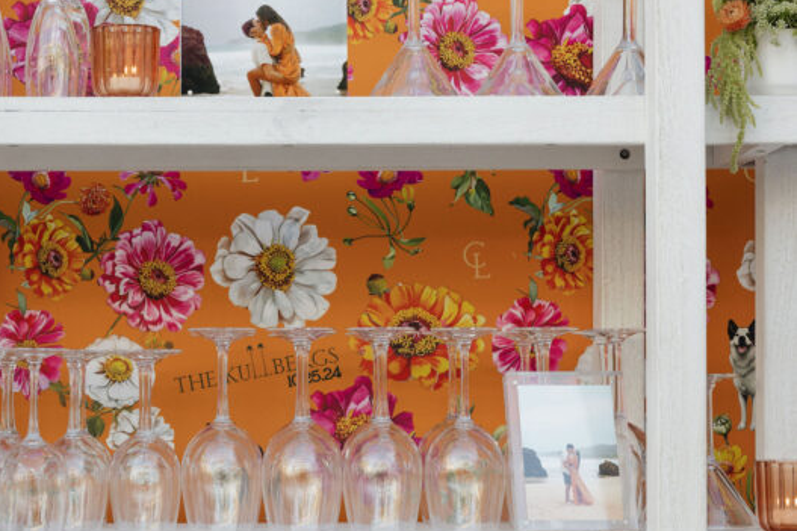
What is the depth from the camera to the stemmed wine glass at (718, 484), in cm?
193.3
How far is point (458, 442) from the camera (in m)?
1.816
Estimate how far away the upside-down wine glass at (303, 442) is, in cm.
181.3
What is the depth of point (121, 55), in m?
1.806
